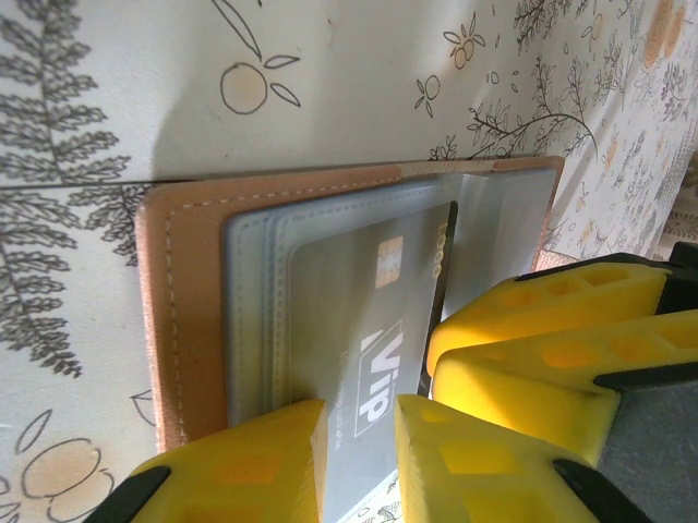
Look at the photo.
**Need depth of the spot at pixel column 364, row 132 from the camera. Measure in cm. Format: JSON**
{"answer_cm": 9}

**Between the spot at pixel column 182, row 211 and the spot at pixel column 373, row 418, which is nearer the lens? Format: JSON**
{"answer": "spot at pixel column 182, row 211"}

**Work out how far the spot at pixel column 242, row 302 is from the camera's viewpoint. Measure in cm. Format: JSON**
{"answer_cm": 7}

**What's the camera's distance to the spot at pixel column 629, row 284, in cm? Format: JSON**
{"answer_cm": 11}

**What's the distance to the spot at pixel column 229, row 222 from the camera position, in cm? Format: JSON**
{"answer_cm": 7}

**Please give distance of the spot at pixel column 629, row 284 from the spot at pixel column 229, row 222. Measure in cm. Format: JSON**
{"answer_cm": 10}

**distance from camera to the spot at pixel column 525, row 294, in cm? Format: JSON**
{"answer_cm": 12}

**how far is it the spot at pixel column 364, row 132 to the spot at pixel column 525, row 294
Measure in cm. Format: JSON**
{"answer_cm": 7}

